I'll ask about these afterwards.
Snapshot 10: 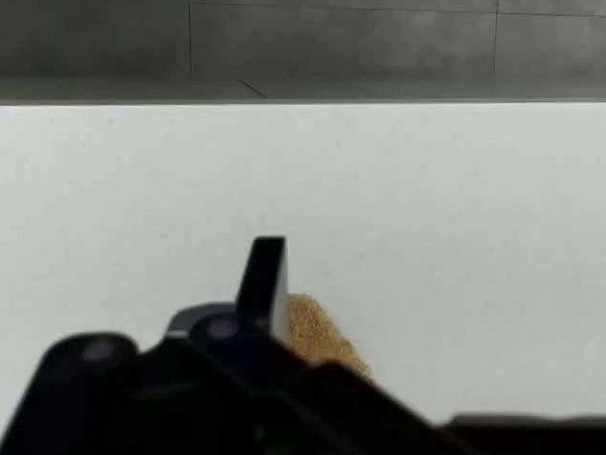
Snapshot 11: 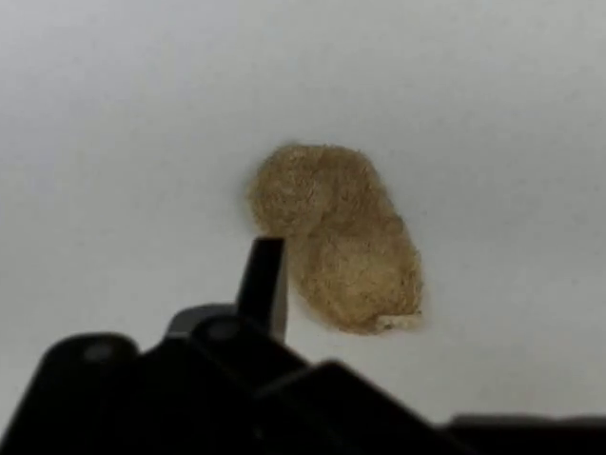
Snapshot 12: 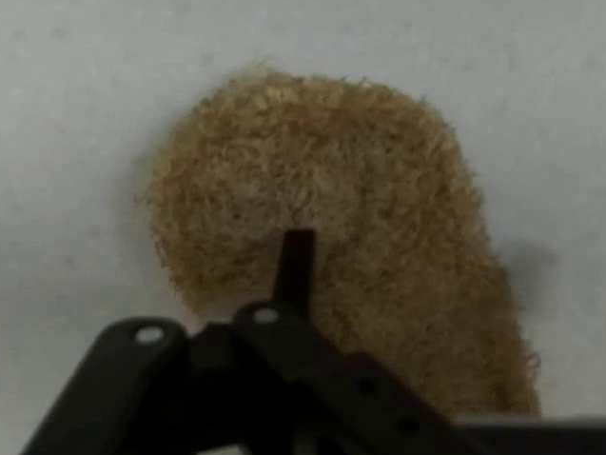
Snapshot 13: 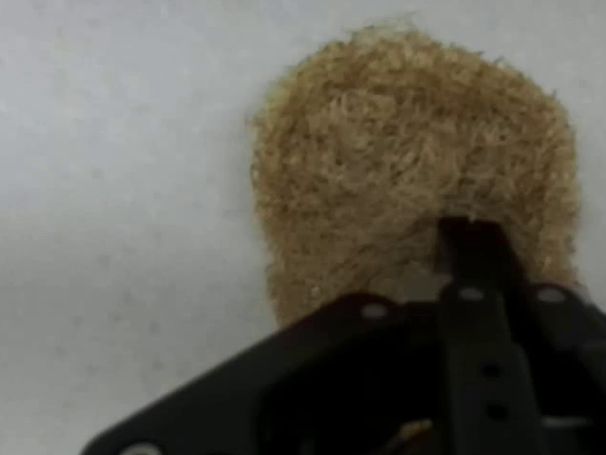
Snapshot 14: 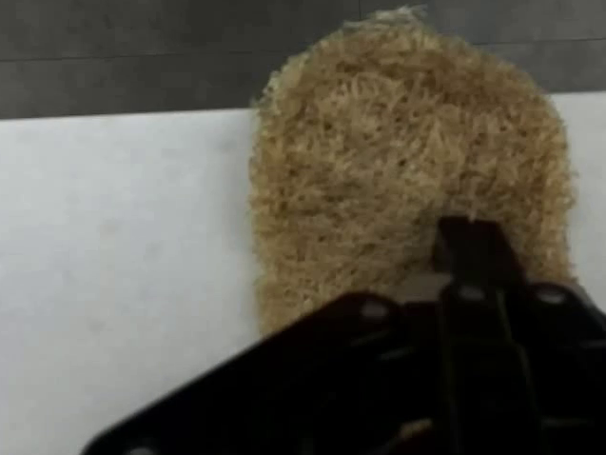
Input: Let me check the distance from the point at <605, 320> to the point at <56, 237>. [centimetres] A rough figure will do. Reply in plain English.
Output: From the point at <605, 320> to the point at <56, 237> it is 13 centimeters.
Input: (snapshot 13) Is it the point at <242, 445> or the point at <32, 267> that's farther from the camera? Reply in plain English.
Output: Of the point at <242, 445> and the point at <32, 267>, the more distant from the viewpoint is the point at <32, 267>.
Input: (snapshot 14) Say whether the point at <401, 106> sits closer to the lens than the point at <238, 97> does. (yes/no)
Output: yes
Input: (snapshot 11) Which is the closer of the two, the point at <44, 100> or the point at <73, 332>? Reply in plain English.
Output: The nearer to the camera, of the point at <44, 100> and the point at <73, 332>, is the point at <44, 100>.
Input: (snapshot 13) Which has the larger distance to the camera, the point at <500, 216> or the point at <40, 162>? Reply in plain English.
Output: Between the point at <500, 216> and the point at <40, 162>, the more distant from the lens is the point at <40, 162>.
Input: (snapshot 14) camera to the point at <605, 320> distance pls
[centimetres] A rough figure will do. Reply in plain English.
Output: The depth of the point at <605, 320> is 13 centimeters.
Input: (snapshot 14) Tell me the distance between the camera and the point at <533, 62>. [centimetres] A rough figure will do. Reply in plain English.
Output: The distance between the camera and the point at <533, 62> comes out to 106 centimeters.
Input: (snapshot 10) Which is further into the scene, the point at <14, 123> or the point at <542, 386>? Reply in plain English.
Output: From the camera's viewpoint, the farther of the point at <14, 123> and the point at <542, 386> is the point at <542, 386>.
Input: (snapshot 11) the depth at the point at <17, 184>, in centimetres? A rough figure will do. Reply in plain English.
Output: In camera coordinates, the point at <17, 184> has a depth of 42 centimeters.
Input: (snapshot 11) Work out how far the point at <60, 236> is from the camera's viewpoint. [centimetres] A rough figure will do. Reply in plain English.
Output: Seen from the camera, the point at <60, 236> lies at a depth of 44 centimeters.
